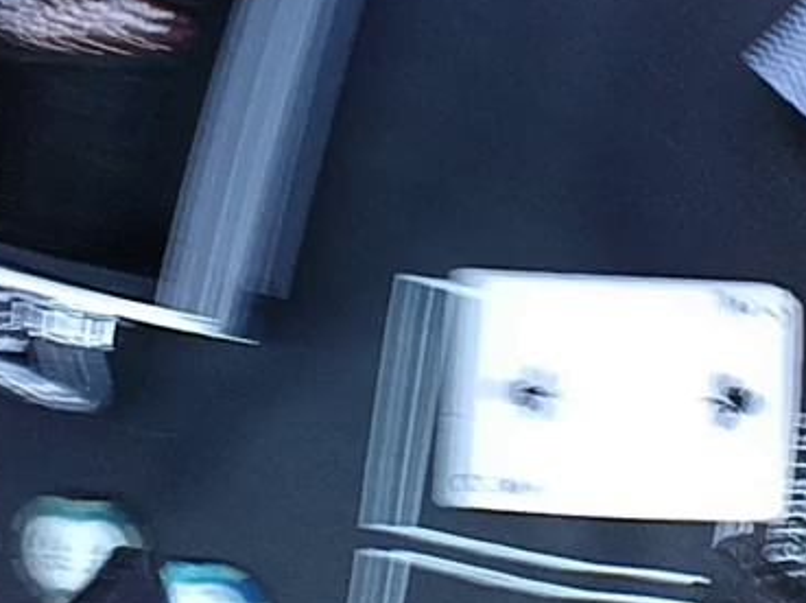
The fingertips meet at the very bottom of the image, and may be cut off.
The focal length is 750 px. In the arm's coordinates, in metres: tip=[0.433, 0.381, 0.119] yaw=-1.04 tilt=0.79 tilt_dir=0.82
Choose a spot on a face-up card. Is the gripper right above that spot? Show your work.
Face-up card: at (608, 396)
Spot straight below the gripper: (544, 511)
Gap right in the image ≈ 0.018 m
Gap up in the image ≈ 0.031 m
Image right, in the arm's axes = (cos(yaw), sin(yaw)) = (cos(-1.04), sin(-1.04)) = (0.506, -0.862)
Image up, in the arm's axes = (-sin(yaw), cos(yaw)) = (0.862, 0.506)
Move = gap right × image right + gap up × image up = 0.018 × (0.506, -0.862) + 0.031 × (0.862, 0.506) = (0.036, 0.000) m
New position = tip + move = (0.433, 0.381) + (0.036, 0.000) = (0.469, 0.381) m
Distance to move = √(0.036² + 0.000²) = 0.036 m
Lined up (within 0.02 m)? 0.036 ≥ 0.02, so no
